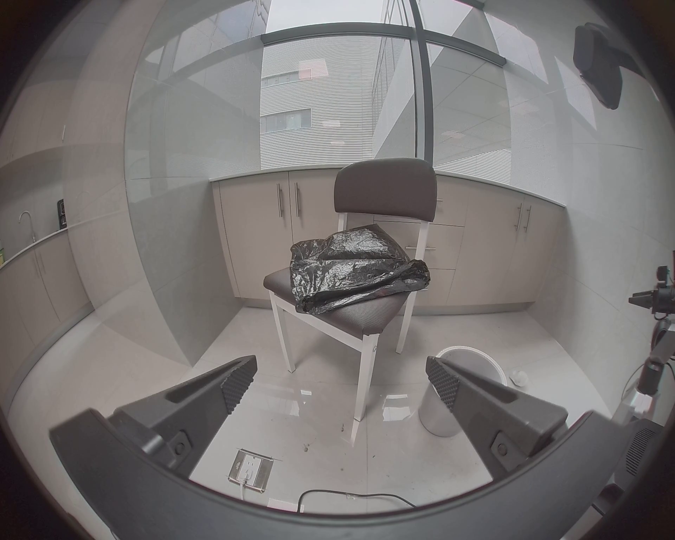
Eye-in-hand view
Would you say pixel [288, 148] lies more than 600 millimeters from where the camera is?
yes
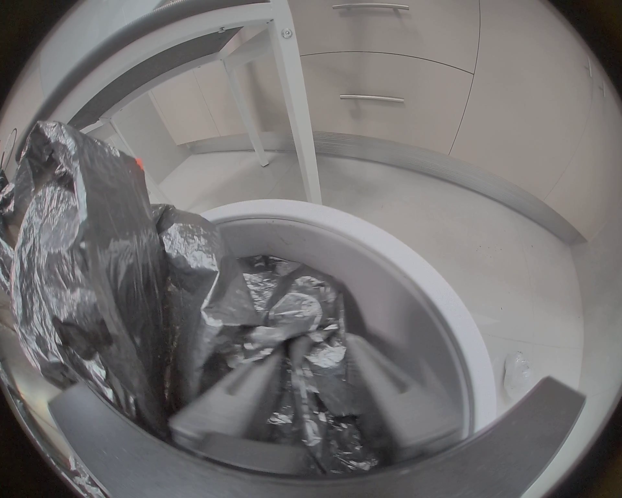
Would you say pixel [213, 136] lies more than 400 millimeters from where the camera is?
yes
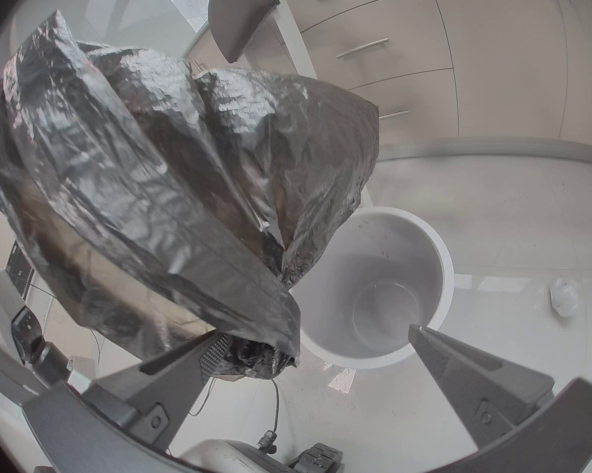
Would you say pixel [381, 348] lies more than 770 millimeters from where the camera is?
no
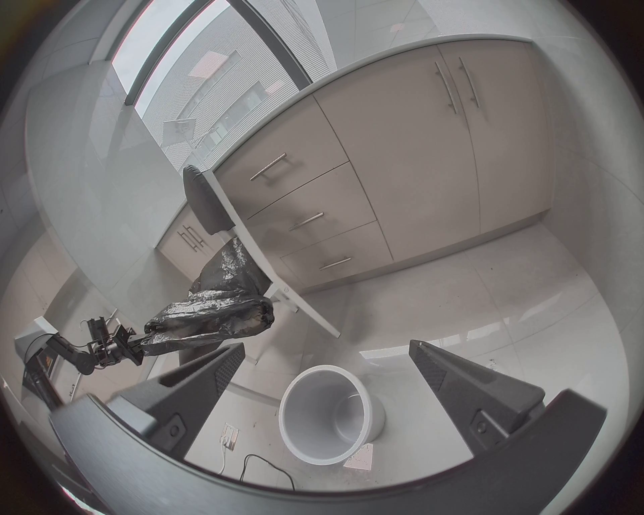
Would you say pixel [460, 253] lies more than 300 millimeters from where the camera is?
yes
